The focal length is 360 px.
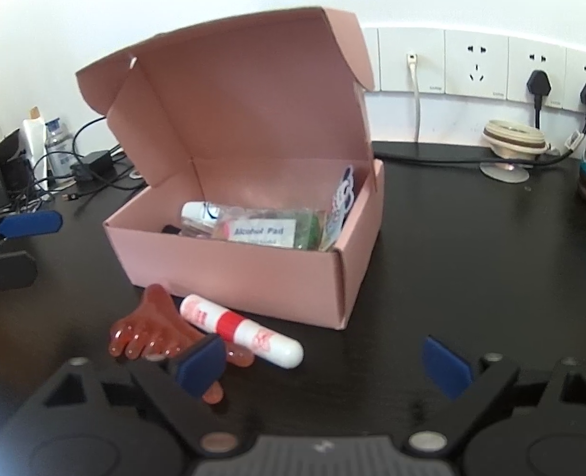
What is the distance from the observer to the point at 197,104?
26.0cm

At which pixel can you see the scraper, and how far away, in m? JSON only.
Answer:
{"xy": [148, 330], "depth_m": 0.200}

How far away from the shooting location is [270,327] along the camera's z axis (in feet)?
0.683

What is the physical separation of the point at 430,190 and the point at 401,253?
0.112 metres

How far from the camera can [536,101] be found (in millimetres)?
352

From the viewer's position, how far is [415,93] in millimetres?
403

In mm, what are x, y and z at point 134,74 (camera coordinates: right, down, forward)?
(-125, -127, 235)

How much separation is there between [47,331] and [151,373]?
216 millimetres

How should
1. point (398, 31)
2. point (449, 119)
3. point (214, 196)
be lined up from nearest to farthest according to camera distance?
point (214, 196)
point (398, 31)
point (449, 119)

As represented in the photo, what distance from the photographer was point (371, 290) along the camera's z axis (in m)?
0.222

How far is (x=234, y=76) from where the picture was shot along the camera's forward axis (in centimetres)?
22.9

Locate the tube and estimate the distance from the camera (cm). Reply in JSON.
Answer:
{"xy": [243, 330], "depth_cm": 18.9}

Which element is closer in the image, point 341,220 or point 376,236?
point 341,220

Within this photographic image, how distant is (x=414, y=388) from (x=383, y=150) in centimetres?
33.5

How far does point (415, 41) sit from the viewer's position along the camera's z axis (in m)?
0.382

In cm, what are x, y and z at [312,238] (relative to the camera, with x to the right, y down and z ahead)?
(1.3, 0.0, 23.7)

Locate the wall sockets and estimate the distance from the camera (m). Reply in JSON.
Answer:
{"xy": [477, 63], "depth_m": 0.368}

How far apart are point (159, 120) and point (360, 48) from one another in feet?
0.592

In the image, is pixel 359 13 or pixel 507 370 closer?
pixel 507 370

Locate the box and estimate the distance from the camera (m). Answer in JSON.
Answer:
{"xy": [243, 273], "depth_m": 0.205}

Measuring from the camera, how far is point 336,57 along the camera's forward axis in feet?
0.640
